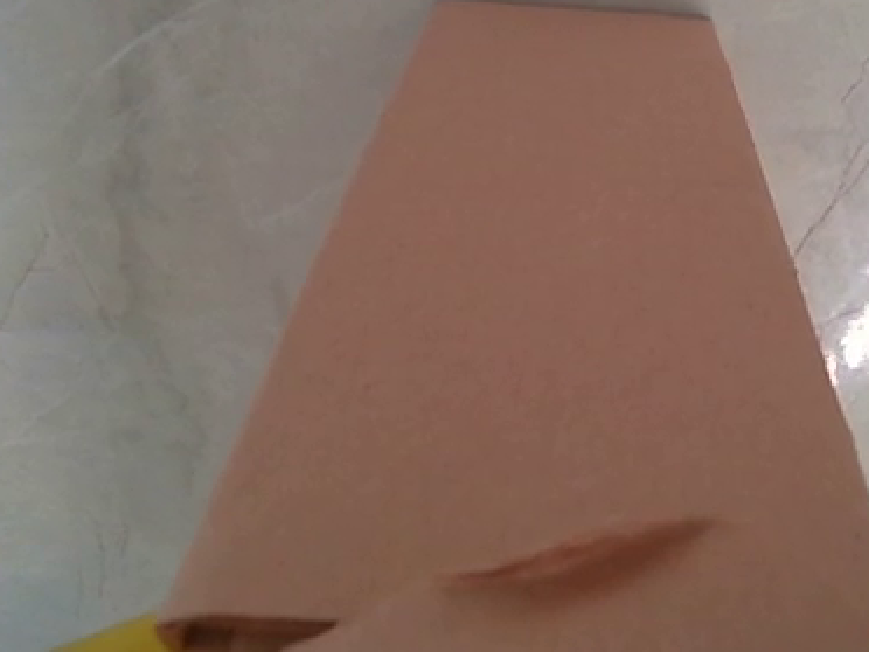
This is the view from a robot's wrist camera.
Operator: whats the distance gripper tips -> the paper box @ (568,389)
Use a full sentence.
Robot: The gap between the jaw tips and the paper box is about 34 millimeters.
